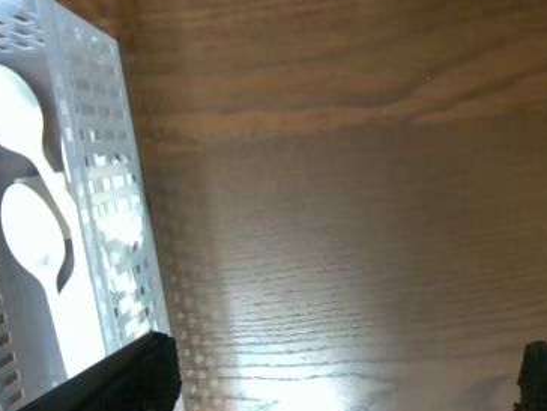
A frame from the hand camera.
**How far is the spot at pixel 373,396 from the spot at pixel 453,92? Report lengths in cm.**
21.6

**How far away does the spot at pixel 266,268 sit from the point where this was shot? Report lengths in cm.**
33.7

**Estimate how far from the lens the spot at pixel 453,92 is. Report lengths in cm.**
30.2

